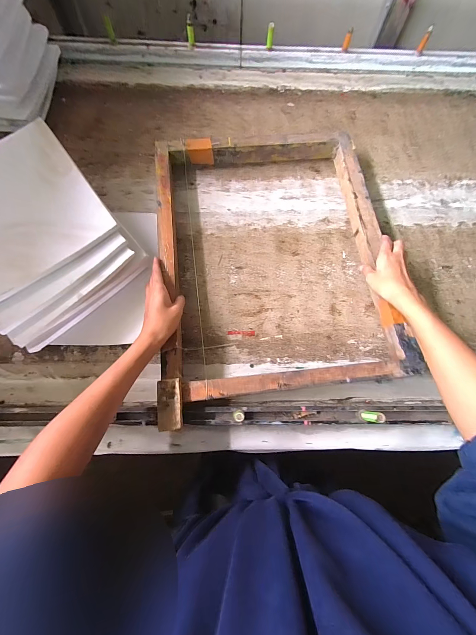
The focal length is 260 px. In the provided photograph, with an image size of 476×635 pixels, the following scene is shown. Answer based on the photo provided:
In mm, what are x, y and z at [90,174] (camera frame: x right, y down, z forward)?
(-312, -301, 552)

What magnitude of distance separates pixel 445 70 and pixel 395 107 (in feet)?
0.665

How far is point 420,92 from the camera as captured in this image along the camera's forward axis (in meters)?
0.657

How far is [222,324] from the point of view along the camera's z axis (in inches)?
18.38

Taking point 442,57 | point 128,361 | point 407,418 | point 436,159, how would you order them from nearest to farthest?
point 128,361 → point 407,418 → point 436,159 → point 442,57

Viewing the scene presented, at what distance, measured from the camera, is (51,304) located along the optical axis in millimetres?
386

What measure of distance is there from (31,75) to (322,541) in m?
0.931

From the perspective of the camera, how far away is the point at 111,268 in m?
0.410

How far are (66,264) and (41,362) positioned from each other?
0.173m

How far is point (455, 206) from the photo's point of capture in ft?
1.819

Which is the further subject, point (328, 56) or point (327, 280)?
point (328, 56)

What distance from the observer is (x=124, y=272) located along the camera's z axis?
1.408 ft

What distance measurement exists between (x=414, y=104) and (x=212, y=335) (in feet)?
2.496

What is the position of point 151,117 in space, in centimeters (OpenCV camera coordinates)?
(-20.1, -46.6, 60.9)

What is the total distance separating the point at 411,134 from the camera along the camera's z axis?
2.029ft

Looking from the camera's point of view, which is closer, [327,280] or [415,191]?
[327,280]

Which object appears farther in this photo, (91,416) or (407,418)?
(407,418)

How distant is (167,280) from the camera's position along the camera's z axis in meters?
0.433

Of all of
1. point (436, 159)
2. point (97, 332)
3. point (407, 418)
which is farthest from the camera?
point (436, 159)

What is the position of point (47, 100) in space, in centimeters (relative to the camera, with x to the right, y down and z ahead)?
(-43.9, -50.0, 60.2)

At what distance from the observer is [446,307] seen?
0.488m

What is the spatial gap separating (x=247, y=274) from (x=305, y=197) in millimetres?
223

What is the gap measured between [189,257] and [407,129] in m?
0.608
